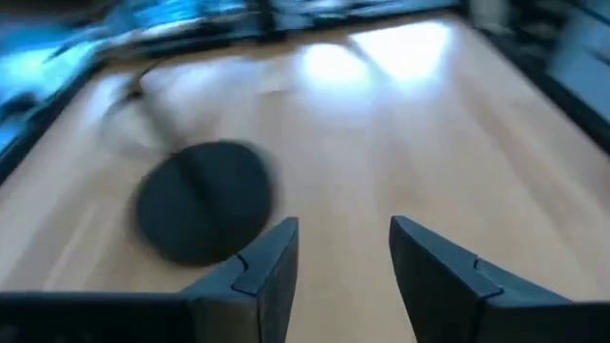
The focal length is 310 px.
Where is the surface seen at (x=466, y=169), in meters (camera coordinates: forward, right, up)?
(0.326, 0.169, 0.002)

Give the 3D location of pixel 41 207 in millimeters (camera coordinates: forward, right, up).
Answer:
(381, -325, -44)

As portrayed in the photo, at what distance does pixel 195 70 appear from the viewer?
22.86 inches

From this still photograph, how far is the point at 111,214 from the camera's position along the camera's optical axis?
1.164ft

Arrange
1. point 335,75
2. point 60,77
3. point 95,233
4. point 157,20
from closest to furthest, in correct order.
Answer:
point 95,233, point 335,75, point 60,77, point 157,20

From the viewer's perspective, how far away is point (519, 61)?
44.7 centimetres

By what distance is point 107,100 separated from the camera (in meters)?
0.55

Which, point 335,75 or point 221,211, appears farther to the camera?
point 335,75

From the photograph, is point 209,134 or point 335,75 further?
point 335,75

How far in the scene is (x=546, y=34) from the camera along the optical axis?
62.6cm

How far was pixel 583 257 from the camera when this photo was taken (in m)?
0.25

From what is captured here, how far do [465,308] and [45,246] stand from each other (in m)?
0.42

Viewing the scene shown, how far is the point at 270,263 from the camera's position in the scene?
0.07 m

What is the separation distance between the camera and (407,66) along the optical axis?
485 millimetres

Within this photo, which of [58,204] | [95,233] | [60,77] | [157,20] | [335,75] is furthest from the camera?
[157,20]

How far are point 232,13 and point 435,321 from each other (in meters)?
0.70

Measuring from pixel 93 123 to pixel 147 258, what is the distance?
318 millimetres

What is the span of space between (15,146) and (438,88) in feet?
2.03

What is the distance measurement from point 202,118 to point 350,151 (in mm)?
234

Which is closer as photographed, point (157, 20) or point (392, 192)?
point (392, 192)

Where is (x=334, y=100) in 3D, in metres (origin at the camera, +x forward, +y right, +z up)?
(0.449, 0.041, 0.102)

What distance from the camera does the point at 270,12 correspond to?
1.958ft

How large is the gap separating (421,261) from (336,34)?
59.4 cm
